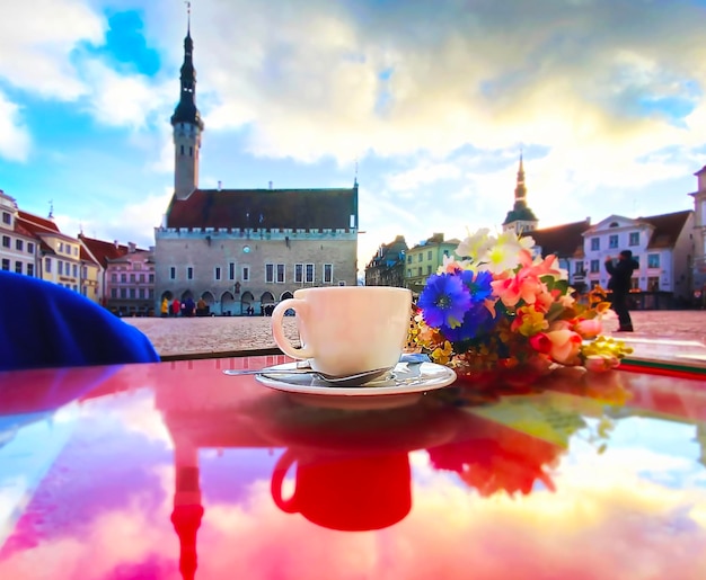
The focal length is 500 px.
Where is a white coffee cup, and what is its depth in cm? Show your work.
Pixel: (346, 327)
Endpoints: (272, 330), (408, 324)
Span in pixels = sqrt((408 - 272)^2 + (330 - 324)^2) = 136 px
Real span ≈ 11.0 cm
Distance = focal length * real span / span in pixels = 500 * 11.0 / 136 = 40.4 cm
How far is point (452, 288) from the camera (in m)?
0.472
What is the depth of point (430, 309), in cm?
47.4
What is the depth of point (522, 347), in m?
0.496
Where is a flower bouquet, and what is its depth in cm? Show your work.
Pixel: (509, 314)
Endpoints: (421, 294), (631, 350)
Span in pixels = sqrt((631 - 421)^2 + (350 - 294)^2) = 217 px
Real span ≈ 21.6 cm
Distance = focal length * real span / span in pixels = 500 * 21.6 / 217 = 49.8 cm
